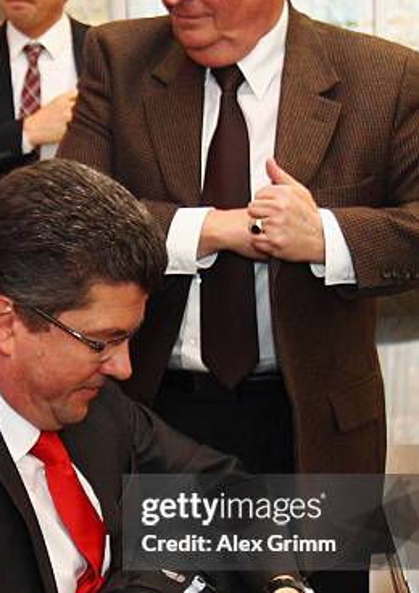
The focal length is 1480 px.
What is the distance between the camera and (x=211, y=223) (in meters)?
2.25

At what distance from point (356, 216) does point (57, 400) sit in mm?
748

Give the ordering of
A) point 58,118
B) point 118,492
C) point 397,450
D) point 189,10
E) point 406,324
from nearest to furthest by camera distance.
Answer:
point 118,492 < point 189,10 < point 397,450 < point 58,118 < point 406,324

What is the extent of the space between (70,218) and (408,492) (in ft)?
3.19

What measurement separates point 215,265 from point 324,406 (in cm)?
29

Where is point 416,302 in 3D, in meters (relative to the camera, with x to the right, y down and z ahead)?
(0.73, 0.02, 5.22)

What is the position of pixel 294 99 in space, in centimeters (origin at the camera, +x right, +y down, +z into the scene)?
(13, -31, 236)

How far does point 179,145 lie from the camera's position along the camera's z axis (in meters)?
2.39

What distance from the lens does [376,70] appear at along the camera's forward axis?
2390 millimetres

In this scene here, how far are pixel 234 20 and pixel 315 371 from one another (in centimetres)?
57

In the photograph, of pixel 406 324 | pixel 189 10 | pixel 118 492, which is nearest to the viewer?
pixel 118 492

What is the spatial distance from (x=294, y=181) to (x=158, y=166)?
10.5 inches

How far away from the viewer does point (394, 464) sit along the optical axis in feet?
8.80

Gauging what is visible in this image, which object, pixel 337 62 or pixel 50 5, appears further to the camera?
pixel 50 5

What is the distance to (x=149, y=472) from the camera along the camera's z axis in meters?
1.98

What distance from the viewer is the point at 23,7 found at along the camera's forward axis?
4.57 m

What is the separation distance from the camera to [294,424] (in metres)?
2.34

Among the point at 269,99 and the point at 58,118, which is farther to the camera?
the point at 58,118

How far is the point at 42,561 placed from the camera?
1608 mm

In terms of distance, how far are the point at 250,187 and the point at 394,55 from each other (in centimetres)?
31

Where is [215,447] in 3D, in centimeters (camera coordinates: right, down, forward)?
(1, 24, 239)

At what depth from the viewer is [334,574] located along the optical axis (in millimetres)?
2196

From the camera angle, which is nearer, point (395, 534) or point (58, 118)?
point (395, 534)
